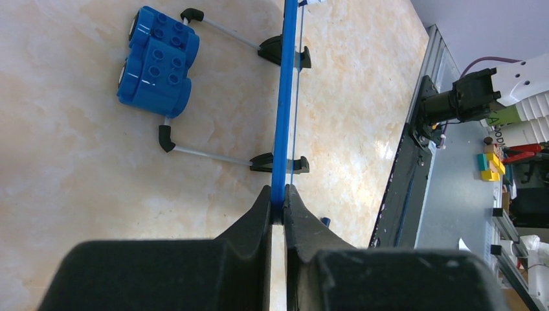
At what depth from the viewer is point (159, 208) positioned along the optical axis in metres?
0.256

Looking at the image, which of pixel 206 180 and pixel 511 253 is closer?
pixel 206 180

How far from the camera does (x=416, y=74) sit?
2.161 ft

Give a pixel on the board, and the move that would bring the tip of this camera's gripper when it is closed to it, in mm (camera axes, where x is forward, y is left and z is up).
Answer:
(282, 116), offset (-21, -2, 37)

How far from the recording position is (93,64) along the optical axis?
23.9 centimetres

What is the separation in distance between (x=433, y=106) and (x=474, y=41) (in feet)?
1.129

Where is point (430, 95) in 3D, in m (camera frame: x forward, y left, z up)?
(0.664, -0.361, 0.143)

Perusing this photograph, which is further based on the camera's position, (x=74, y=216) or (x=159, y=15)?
(x=159, y=15)

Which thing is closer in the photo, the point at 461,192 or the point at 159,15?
the point at 159,15

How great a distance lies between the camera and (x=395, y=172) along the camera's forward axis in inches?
20.85

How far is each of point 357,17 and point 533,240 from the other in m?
0.974

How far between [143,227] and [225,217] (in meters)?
0.081

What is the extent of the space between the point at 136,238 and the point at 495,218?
3.310ft

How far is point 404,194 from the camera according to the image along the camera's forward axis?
0.535 metres

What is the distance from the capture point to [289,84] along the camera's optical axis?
130mm

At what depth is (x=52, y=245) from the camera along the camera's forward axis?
0.205m

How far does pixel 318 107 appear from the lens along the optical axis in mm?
416

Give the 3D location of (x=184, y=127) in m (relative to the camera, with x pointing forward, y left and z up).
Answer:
(0.282, 0.095, 0.028)
